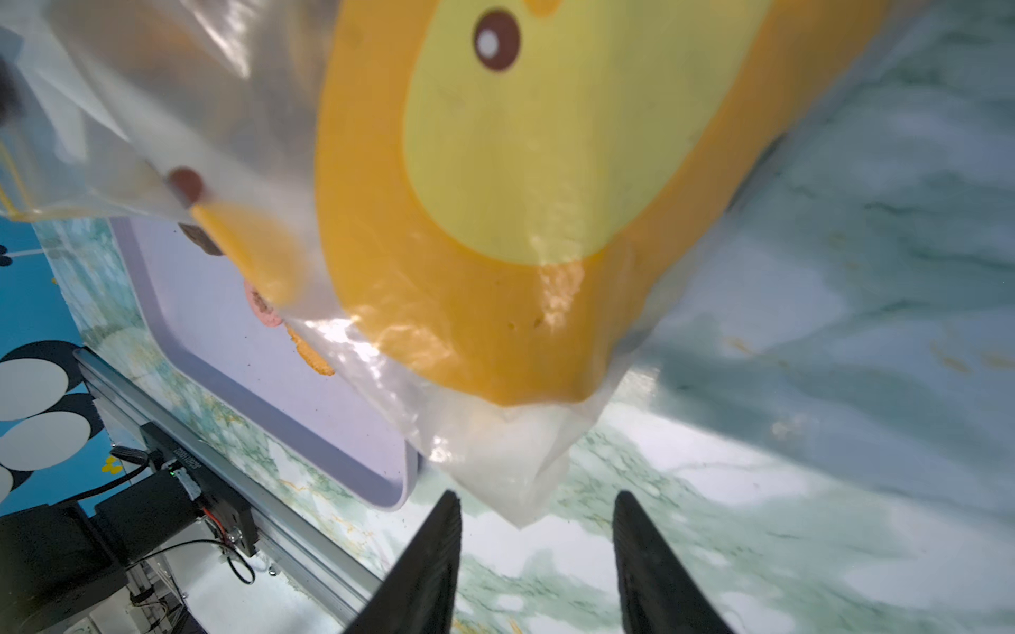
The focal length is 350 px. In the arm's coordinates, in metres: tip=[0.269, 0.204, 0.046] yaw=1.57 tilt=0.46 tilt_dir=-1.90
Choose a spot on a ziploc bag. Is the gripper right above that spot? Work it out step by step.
Ziploc bag: at (470, 170)
Where the gripper would land: (574, 429)
Offset right in the picture ~ -0.005 m
Offset up in the picture ~ 0.080 m
Picture right, in the arm's axes = (cos(yaw), sin(yaw)) = (cos(1.57), sin(1.57)) = (0.001, 1.000)
Picture up, in the arm's axes = (-sin(yaw), cos(yaw)) = (-1.000, 0.001)
Move = offset right * picture right + offset up * picture up = -0.005 * (0.001, 1.000) + 0.080 * (-1.000, 0.001) = (-0.080, -0.005) m
Target = tip + move = (0.269, 0.204) + (-0.080, -0.005) = (0.189, 0.199) m
Length of the move = sqrt((-0.080)**2 + (-0.005)**2) = 0.080 m
Lined up (within 0.02 m)? 0.080 >= 0.02, so no
